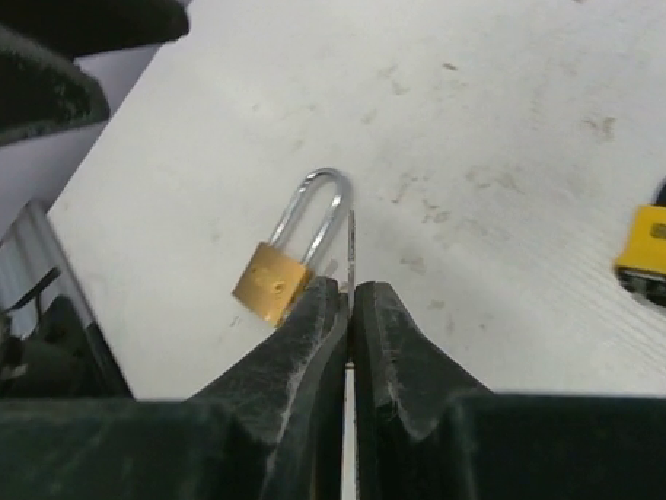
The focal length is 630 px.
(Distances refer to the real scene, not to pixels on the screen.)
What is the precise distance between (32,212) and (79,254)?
0.452ft

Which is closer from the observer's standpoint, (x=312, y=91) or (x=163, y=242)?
(x=312, y=91)

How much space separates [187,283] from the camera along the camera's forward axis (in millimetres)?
528

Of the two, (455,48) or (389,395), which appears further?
(455,48)

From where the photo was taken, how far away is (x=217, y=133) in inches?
22.77

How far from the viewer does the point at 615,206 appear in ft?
1.056

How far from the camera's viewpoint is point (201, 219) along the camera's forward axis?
1.794ft

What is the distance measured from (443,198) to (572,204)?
8.3cm

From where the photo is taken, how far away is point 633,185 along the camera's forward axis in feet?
1.047

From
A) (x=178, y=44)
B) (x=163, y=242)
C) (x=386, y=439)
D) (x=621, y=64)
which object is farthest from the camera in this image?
(x=178, y=44)

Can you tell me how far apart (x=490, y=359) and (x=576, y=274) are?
64 mm

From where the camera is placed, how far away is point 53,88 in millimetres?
166

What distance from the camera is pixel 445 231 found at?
38.4 centimetres

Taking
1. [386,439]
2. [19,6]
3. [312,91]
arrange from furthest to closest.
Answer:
1. [312,91]
2. [19,6]
3. [386,439]

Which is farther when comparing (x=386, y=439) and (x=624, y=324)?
(x=624, y=324)

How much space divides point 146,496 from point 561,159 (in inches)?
13.88

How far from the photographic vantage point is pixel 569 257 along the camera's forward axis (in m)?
0.329

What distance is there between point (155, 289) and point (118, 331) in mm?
52

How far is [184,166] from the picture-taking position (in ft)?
1.949

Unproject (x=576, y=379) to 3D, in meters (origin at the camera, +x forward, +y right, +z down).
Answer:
(0.307, 0.119, 0.063)

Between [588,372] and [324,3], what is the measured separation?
0.388 meters

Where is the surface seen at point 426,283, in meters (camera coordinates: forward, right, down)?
(0.380, 0.056, 0.020)

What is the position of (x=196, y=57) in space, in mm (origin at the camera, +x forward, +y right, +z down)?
(653, -141, -200)
